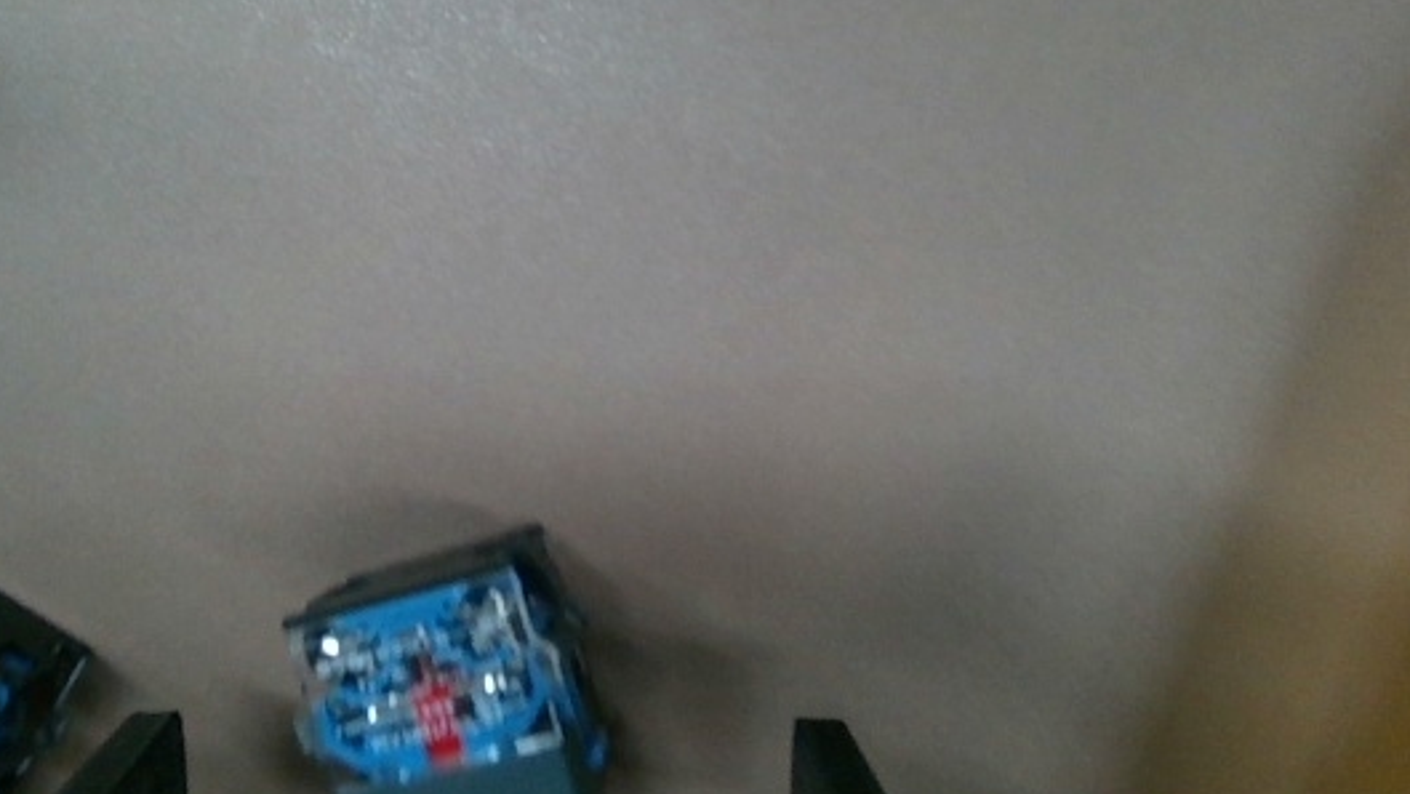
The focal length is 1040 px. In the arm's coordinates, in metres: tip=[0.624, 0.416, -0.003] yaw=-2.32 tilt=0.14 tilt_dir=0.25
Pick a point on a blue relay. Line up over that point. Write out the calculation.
Blue relay: at (449, 723)
Where the gripper would land: (498, 741)
Gap right in the image ~ -0.002 m
Gap up in the image ~ 0.015 m
Image right, in the arm's axes = (cos(yaw), sin(yaw)) = (cos(-2.32), sin(-2.32)) = (-0.681, -0.732)
Image up, in the arm's axes = (-sin(yaw), cos(yaw)) = (0.732, -0.681)
Move = gap right * image right + gap up * image up = -0.002 * (-0.681, -0.732) + 0.015 * (0.732, -0.681) = (0.012, -0.009) m
New position = tip + move = (0.624, 0.416) + (0.012, -0.009) = (0.636, 0.407) m
Distance to move = sqrt(0.012**2 + (-0.009)**2) = 0.015 m
Lined up to begin with (within 0.02 m)? 0.015 < 0.02, so yes
